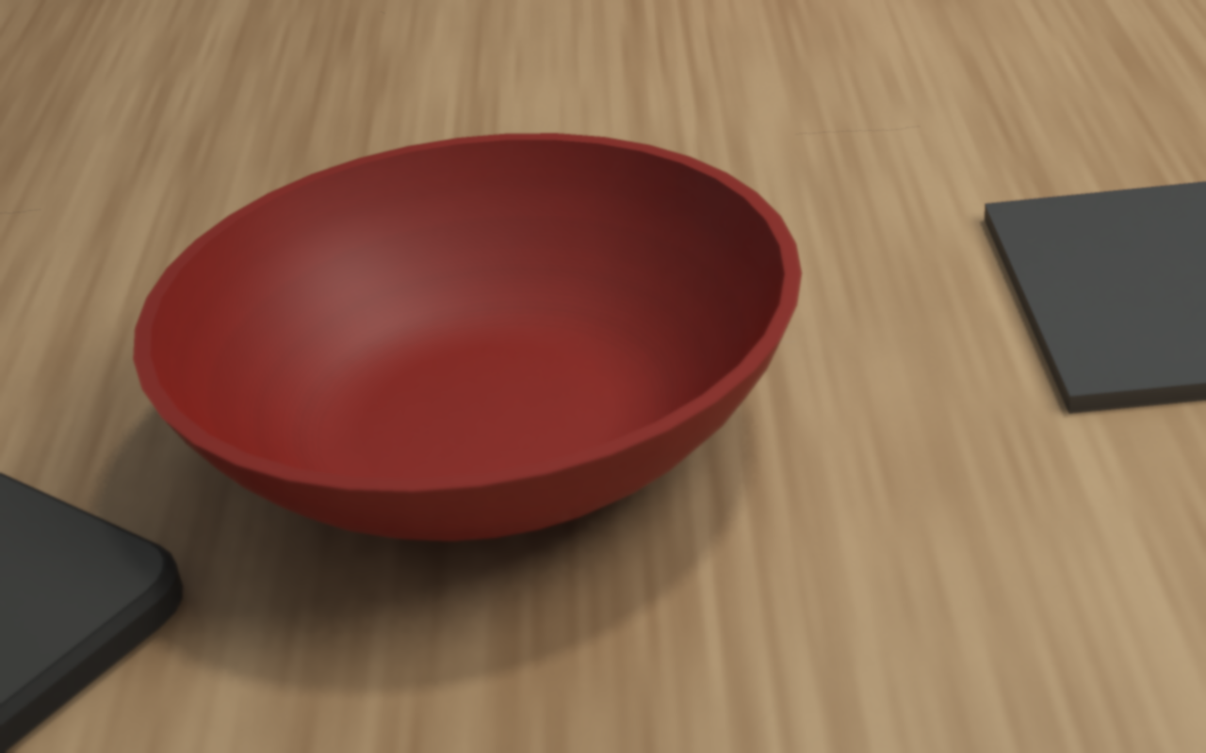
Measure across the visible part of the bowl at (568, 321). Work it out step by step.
Real size ≈ 11.2 cm
Endpoints: (144, 392), (800, 283)
Apparent size = √((800 - 144)² + (392 - 283)²) = 665 px
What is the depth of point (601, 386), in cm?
34.7
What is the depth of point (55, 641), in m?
0.29
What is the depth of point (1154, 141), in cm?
41.4
